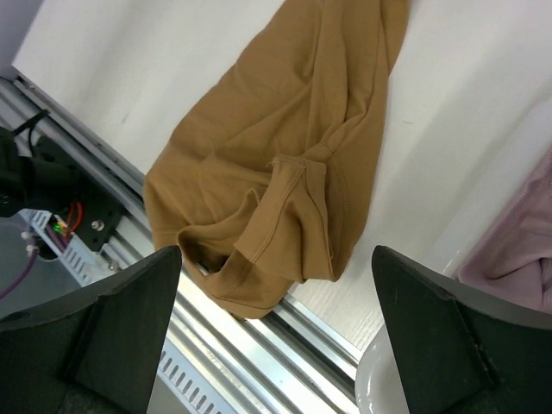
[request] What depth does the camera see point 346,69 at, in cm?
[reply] 30.1
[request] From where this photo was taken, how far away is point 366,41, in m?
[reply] 0.304
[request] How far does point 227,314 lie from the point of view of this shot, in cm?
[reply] 34.6
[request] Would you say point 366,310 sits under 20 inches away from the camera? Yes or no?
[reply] Yes.
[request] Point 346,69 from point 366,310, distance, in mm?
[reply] 214
